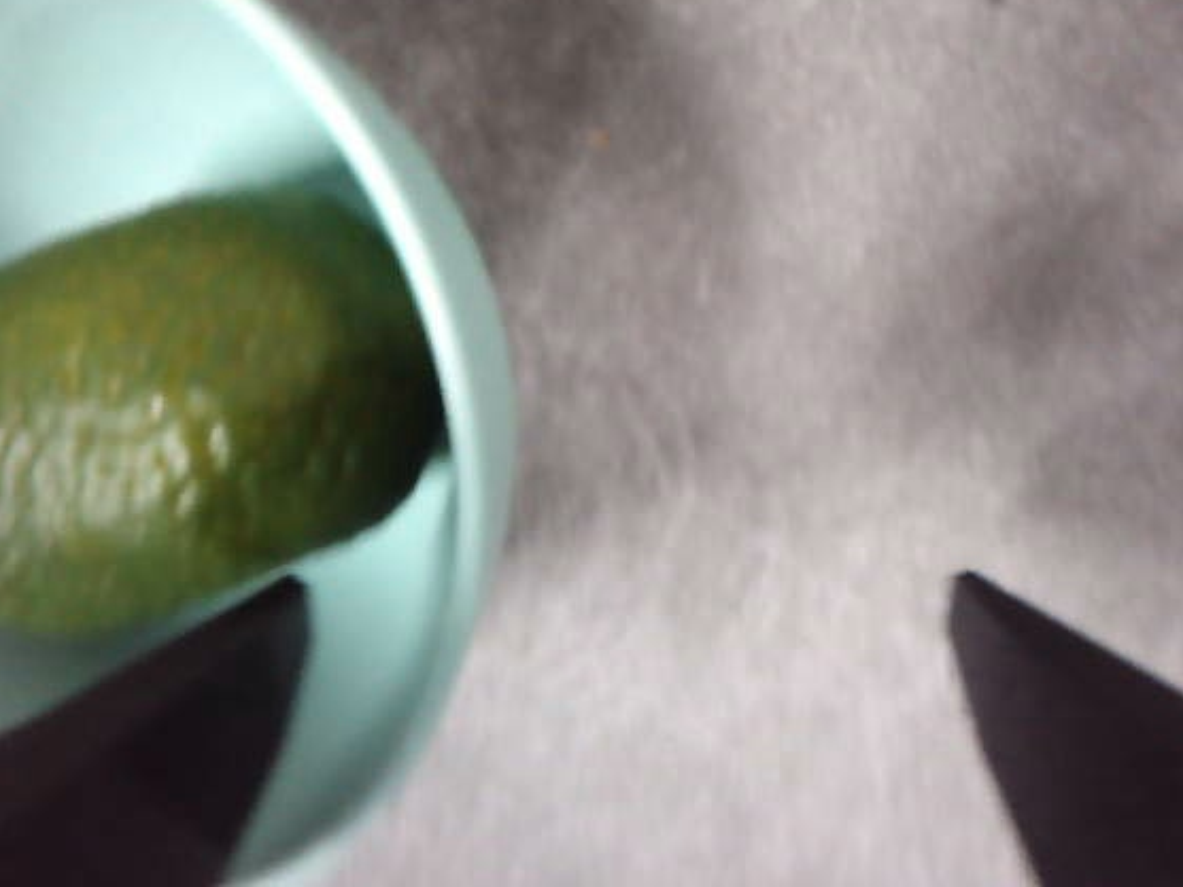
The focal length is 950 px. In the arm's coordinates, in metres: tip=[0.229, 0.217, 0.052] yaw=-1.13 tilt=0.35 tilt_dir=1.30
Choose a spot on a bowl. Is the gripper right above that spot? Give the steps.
Bowl: at (115, 79)
Going straight down, the gripper lands at: (678, 539)
Error right in the image ≈ -0.070 m
Error up in the image ≈ 0.066 m
Image right, in the arm's axes = (cos(yaw), sin(yaw)) = (cos(-1.13), sin(-1.13)) = (0.427, -0.904)
Image up, in the arm's axes = (-sin(yaw), cos(yaw)) = (0.904, 0.427)
Move = error right × image right + error up × image up = -0.070 × (0.427, -0.904) + 0.066 × (0.904, 0.427) = (0.030, 0.091) m
Goal = tip + move = (0.229, 0.217) + (0.030, 0.091) = (0.259, 0.308) m
Length of the move = √(0.030² + 0.091²) = 0.096 m
Lined up (within 0.02 m)? 0.096 ≥ 0.02, so no
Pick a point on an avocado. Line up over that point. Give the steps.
Avocado: at (187, 397)
Going straight down, the gripper lands at: (678, 539)
Error right in the image ≈ -0.040 m
Error up in the image ≈ 0.030 m
Image right, in the arm's axes = (cos(yaw), sin(yaw)) = (cos(-1.13), sin(-1.13)) = (0.427, -0.904)
Image up, in the arm's axes = (-sin(yaw), cos(yaw)) = (0.904, 0.427)
Move = error right × image right + error up × image up = -0.040 × (0.427, -0.904) + 0.030 × (0.904, 0.427) = (0.010, 0.049) m
Goal = tip + move = (0.229, 0.217) + (0.010, 0.049) = (0.239, 0.266) m
Length of the move = √(0.010² + 0.049²) = 0.050 m
Lined up already (within 0.02 m)? 0.050 ≥ 0.02, so no
